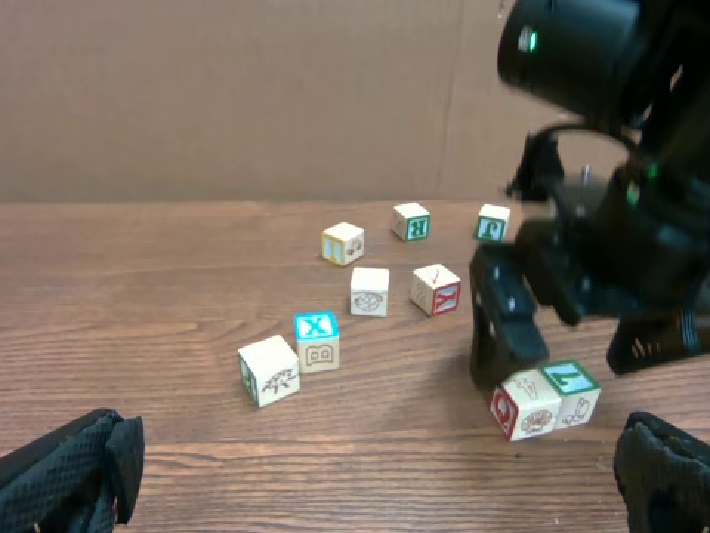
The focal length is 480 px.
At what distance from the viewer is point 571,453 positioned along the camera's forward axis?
291 millimetres

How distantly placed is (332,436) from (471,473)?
0.282ft

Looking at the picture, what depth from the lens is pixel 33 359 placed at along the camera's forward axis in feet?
1.160

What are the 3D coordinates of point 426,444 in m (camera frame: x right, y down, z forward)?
(0.044, 0.110, 0.294)

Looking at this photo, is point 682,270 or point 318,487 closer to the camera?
point 682,270

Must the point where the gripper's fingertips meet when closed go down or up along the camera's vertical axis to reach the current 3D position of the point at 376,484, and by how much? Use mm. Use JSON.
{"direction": "down", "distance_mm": 89}

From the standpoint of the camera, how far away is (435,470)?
28.0 centimetres

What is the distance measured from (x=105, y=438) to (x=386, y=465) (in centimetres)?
21.9

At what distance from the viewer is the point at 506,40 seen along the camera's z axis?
0.697 ft

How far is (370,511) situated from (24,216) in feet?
1.760

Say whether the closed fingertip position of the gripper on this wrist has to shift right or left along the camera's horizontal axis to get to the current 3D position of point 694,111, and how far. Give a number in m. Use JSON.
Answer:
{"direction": "right", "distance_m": 0.127}

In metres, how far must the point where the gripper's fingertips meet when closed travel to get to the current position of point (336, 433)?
0.218

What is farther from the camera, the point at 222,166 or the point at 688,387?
the point at 222,166

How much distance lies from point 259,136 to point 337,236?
0.202 m

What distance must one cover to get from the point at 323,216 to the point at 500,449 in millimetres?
354

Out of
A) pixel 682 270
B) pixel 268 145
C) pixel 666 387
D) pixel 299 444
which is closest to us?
pixel 682 270

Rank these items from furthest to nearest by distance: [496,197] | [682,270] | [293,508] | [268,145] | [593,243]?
[496,197] > [268,145] > [293,508] > [593,243] > [682,270]

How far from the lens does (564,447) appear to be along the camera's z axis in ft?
0.964

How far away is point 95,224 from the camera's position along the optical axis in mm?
549

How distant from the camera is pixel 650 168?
0.647 ft

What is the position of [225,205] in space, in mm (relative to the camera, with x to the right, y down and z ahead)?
(-161, -76, 601)

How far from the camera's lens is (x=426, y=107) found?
0.571 m

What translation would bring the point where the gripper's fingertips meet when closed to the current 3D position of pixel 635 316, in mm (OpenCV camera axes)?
(130, -11, 125)

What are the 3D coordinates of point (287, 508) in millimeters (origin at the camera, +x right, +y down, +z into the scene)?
(-36, 130, 257)

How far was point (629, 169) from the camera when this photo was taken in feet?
0.690

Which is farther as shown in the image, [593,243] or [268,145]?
[268,145]

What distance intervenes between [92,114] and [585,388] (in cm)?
58.6
